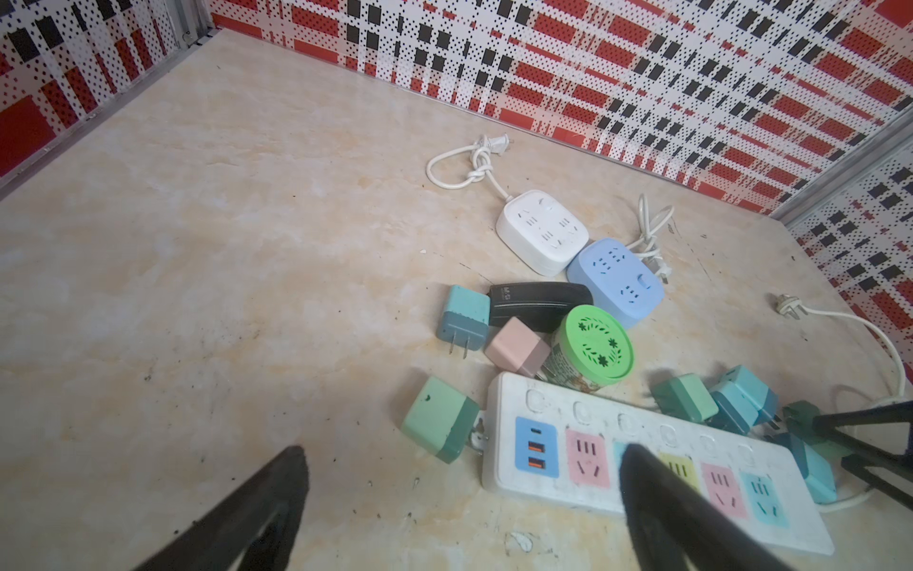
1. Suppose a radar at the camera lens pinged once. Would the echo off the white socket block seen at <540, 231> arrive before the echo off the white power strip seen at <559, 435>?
no
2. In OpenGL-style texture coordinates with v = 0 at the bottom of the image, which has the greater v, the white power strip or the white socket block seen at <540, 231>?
the white socket block
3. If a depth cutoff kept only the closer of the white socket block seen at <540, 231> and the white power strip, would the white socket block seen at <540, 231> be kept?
no
